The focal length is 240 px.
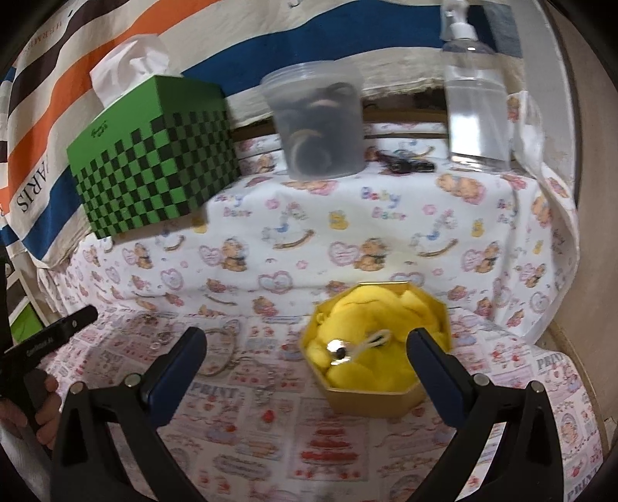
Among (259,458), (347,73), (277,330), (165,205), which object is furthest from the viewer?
(277,330)

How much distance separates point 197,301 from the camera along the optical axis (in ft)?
0.891

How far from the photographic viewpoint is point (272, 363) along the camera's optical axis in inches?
8.12

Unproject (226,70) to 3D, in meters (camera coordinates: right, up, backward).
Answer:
(-0.096, 0.227, -0.203)

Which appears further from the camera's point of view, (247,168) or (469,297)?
(247,168)

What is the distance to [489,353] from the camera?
0.537 feet

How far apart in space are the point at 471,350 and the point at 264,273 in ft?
0.720

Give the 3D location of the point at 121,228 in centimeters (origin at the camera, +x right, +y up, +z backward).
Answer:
(-20.5, 3.5, -20.0)

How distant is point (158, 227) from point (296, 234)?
5.96 inches

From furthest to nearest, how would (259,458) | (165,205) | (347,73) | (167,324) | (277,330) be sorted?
(167,324) > (277,330) > (165,205) > (347,73) > (259,458)

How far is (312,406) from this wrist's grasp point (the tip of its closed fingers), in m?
0.086

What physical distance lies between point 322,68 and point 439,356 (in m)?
0.199

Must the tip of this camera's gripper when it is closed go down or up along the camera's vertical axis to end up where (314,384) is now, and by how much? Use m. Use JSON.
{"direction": "down", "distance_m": 0.069}

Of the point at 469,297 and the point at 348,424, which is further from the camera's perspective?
the point at 469,297

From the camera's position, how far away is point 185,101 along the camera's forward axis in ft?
0.529

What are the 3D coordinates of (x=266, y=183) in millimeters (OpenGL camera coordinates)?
(-36, 68, -201)

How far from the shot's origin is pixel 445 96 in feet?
0.555

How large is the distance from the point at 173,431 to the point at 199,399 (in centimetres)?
4.2

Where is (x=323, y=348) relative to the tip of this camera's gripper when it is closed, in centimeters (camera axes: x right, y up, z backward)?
(1.2, -3.4, -5.1)

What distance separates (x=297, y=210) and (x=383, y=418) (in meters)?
0.179

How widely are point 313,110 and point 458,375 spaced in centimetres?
19.7

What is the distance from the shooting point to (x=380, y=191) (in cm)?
17.2

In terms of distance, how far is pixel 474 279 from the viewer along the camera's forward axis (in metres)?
0.201

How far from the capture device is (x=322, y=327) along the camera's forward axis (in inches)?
8.14

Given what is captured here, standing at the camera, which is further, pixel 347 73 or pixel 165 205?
pixel 165 205

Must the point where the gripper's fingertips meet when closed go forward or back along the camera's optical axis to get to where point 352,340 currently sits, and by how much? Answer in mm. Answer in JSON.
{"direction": "forward", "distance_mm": 62}

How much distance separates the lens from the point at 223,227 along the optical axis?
0.684 feet
